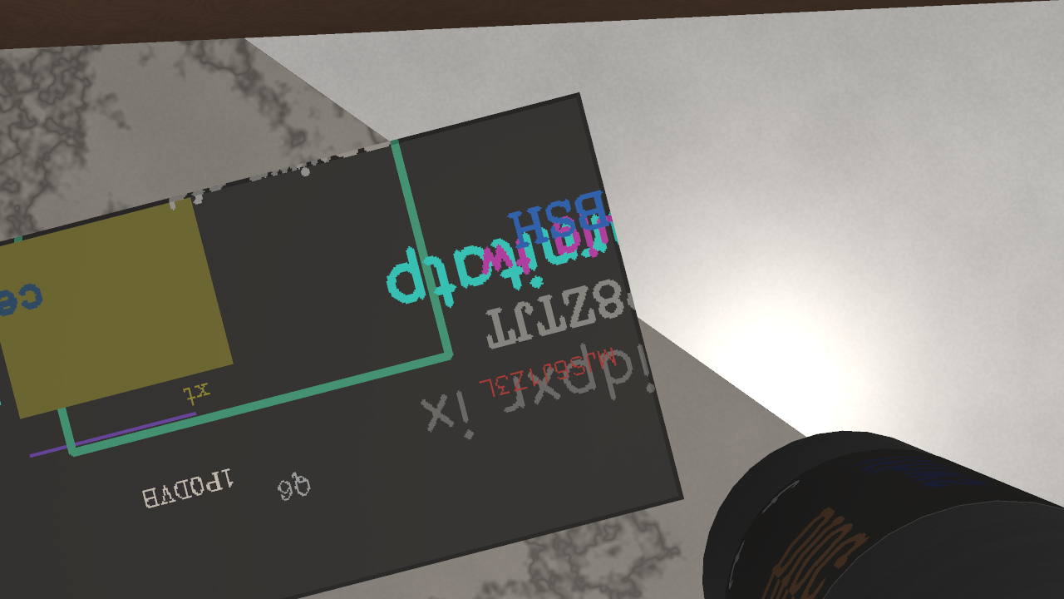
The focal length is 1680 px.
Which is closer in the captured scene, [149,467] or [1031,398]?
[149,467]

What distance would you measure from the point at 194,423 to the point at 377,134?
0.097 meters

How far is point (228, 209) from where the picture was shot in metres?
0.271

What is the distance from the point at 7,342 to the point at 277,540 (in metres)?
0.054

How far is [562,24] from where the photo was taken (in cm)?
34.5

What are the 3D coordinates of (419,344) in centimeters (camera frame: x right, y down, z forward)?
(-1.8, 0.7, 27.2)

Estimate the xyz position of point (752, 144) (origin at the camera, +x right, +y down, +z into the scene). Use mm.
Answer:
(45, -32, 346)

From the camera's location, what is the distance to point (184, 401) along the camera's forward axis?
0.891 ft

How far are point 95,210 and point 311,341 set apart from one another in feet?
0.321

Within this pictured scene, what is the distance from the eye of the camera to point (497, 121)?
0.890 ft

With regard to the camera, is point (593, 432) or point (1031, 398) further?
point (1031, 398)

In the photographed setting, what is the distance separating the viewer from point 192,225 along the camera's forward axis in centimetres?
27.2

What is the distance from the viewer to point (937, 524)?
22.3 cm

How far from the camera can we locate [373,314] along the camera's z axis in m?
0.272

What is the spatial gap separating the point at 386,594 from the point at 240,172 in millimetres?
92

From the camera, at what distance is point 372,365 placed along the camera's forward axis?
272 millimetres

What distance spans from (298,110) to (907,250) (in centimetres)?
12.9

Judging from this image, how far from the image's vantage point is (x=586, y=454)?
272mm

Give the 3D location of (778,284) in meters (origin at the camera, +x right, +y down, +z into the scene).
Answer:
(0.051, -0.003, 0.346)

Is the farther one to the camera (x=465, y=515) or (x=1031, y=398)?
(x=1031, y=398)
